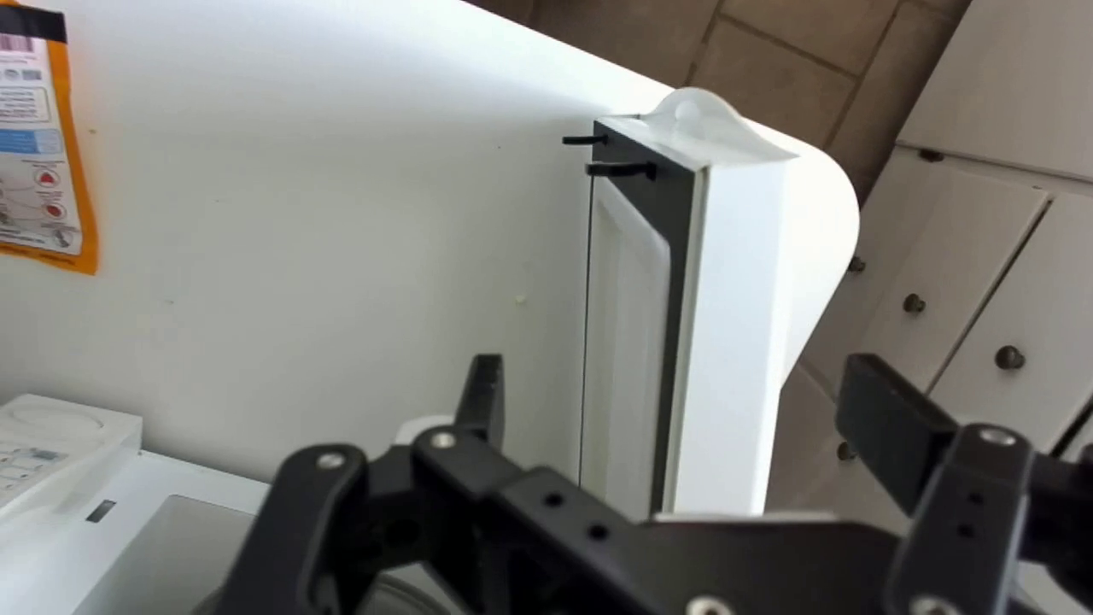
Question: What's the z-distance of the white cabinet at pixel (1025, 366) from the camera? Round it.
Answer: 0.79 metres

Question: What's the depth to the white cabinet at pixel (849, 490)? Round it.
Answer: 1.04 metres

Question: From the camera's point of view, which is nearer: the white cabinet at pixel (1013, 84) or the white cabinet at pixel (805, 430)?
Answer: the white cabinet at pixel (1013, 84)

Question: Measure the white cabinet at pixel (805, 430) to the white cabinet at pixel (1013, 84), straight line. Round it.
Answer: 0.65 metres

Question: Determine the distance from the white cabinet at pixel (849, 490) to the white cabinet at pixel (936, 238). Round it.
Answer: 0.43 metres

